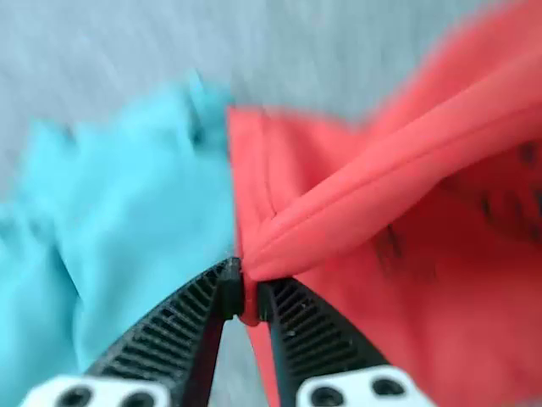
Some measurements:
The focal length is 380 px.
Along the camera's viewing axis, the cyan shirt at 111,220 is 0.181 metres out.
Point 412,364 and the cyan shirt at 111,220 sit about 0.145 metres from each other.
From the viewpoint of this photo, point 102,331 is 0.185 metres away.
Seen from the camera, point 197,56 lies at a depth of 0.214 metres.
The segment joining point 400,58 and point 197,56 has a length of 0.108 metres.
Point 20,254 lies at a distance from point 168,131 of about 0.093 metres.
